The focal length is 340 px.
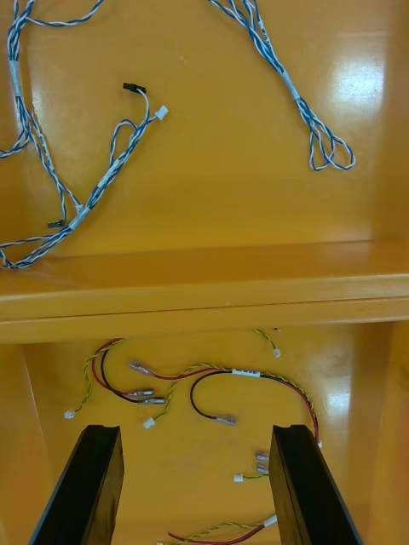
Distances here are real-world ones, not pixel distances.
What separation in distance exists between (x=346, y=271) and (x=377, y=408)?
17.3 cm

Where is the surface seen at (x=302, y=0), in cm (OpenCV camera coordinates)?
(6.4, -16.7, 20.3)

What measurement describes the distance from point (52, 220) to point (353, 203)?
0.706 feet

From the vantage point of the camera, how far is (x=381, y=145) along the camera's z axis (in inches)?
9.01

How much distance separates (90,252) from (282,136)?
0.513 feet

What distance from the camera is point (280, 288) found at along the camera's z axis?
191 millimetres

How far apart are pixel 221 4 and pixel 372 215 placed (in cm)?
17.1

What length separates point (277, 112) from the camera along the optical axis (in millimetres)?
221

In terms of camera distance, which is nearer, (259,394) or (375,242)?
(375,242)

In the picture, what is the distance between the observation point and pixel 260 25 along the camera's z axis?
205mm

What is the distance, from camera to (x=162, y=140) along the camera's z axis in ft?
0.736

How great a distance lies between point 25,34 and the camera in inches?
8.03

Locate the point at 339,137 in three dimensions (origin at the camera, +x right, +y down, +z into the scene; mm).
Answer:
(96, -92, 227)

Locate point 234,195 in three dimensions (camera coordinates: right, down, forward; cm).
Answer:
(2.6, -5.4, 23.6)

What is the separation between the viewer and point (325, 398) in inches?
11.42

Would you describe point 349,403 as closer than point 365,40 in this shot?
No

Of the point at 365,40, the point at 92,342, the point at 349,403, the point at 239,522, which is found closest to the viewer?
the point at 365,40

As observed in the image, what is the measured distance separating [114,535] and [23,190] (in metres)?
0.335

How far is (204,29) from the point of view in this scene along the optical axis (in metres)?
0.206

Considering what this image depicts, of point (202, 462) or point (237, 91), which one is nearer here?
point (237, 91)

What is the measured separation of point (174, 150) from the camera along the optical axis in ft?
0.742

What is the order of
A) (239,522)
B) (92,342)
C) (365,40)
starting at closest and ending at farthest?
(365,40) → (92,342) → (239,522)

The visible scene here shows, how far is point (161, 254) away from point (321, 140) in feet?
0.441
